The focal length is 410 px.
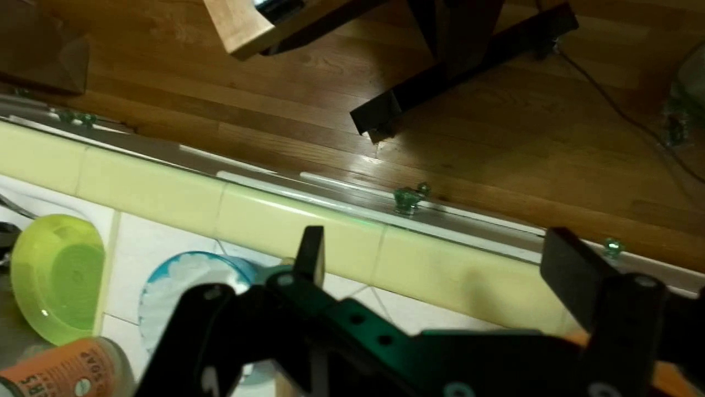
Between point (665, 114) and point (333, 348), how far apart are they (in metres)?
1.317

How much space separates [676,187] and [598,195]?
190 mm

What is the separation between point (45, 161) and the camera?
1.397 ft

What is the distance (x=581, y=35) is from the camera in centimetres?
110.1

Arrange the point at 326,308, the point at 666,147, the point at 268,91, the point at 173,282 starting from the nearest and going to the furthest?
the point at 326,308 < the point at 173,282 < the point at 666,147 < the point at 268,91

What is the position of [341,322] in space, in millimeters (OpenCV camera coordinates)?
(-3, 28, 90)

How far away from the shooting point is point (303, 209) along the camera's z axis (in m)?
0.362

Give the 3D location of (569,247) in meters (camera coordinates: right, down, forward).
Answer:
(0.075, 0.017, 0.140)

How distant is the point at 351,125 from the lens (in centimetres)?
125.3

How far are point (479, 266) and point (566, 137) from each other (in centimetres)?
96.2

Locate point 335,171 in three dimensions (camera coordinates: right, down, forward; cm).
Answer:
(-5.3, -8.6, 127.8)

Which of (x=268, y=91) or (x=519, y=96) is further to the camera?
(x=268, y=91)

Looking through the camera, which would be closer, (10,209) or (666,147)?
(10,209)

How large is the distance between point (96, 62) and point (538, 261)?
162.4cm

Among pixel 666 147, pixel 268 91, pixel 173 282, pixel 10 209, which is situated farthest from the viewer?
pixel 268 91

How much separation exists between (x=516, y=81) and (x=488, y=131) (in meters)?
0.155

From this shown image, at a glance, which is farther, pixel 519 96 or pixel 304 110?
pixel 304 110

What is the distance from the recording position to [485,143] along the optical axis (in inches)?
46.15

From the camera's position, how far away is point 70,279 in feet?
1.863

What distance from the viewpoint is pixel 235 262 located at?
0.339 m

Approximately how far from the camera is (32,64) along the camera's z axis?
126.8cm

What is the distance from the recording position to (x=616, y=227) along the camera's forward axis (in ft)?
3.671

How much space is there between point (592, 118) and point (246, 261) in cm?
108.9
